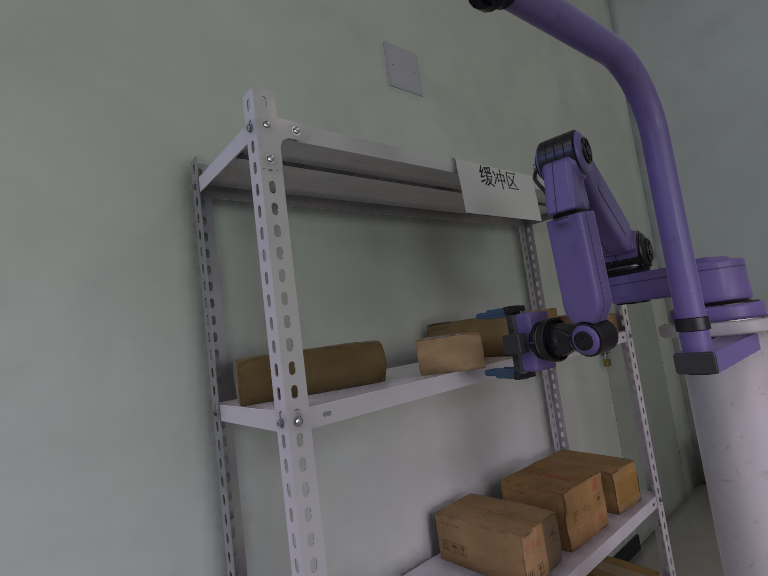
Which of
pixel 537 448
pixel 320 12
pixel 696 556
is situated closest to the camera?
pixel 320 12

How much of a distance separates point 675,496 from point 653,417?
16.16 inches

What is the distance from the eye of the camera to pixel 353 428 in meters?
1.072

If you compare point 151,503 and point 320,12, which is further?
point 320,12

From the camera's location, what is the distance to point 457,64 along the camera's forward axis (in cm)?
158.9

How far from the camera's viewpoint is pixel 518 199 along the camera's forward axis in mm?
1077

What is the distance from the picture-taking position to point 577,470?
1.216 m

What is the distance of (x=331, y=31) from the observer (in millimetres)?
1231

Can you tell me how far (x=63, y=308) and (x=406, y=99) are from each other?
1.078 m

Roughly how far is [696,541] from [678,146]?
6.373 feet

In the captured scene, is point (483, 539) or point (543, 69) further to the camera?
point (543, 69)

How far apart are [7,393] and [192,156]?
53.2 cm

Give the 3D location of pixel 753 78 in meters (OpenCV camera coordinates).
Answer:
(1.808, -1.025, 2.176)

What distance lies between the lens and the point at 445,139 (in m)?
1.477

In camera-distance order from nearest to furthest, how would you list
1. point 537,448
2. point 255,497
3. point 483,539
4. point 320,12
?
point 255,497, point 483,539, point 320,12, point 537,448

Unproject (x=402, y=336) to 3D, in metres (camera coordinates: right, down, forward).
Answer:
(0.051, 0.133, 1.219)

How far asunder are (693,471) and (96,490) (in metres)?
2.767

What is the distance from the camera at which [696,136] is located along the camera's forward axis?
2.363 metres

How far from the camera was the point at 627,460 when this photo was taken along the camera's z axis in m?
1.322

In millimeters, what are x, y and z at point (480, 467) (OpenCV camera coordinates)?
(289, 538, 1333)

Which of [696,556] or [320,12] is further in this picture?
[696,556]

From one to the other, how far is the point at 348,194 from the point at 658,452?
2.031 m

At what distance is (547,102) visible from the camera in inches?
78.08
